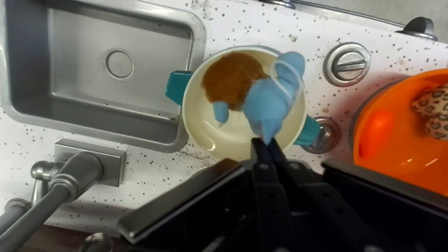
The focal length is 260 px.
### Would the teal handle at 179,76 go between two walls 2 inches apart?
yes

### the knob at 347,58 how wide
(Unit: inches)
About 2.0 inches across.

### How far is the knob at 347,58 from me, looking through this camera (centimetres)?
30.0 centimetres or so.

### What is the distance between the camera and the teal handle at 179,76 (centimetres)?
25.7 centimetres or so.

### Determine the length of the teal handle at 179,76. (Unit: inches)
Estimated 1.2 inches.

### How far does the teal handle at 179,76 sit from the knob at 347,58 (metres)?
That's roughly 0.196 metres.

